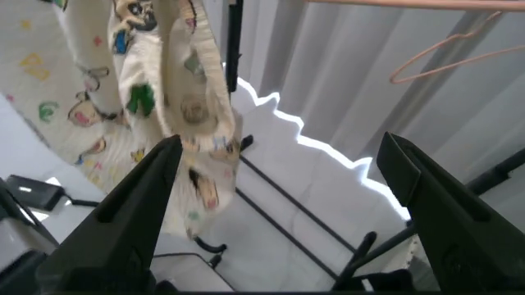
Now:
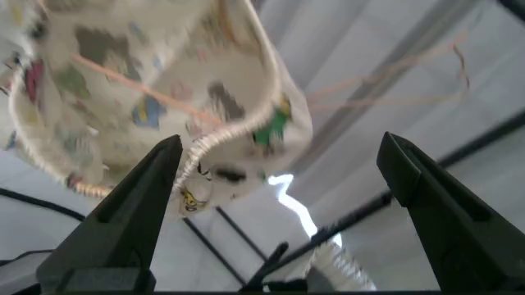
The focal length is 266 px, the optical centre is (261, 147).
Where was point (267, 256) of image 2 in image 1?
[356, 247]
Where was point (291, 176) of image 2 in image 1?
[370, 159]
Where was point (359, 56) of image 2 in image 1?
[430, 16]
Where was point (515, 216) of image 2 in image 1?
out of view
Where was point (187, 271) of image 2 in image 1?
[278, 269]
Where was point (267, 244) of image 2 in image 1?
[354, 236]
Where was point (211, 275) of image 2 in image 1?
[301, 270]
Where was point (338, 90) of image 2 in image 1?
[409, 59]
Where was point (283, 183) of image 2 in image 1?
[360, 171]
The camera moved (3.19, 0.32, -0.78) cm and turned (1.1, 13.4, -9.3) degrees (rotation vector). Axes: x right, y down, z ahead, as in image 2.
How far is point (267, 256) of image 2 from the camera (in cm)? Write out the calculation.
In image 1: (356, 247)
Lens distortion: small
With the camera's turn undone = (356, 247) rotated by (-1.1, -13.4, 9.3) degrees = (274, 257)
Shift in x = 274 − 267 = 7 px, too small to triangulate
Estimated depth ≈ 117.3 cm
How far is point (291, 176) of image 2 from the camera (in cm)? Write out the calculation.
In image 1: (370, 159)
Lens distortion: small
With the camera's turn undone = (370, 159) rotated by (-1.1, -13.4, 9.3) degrees = (299, 175)
Shift in x = 299 − 291 = 8 px, too small to triangulate
Estimated depth ≈ 131.9 cm
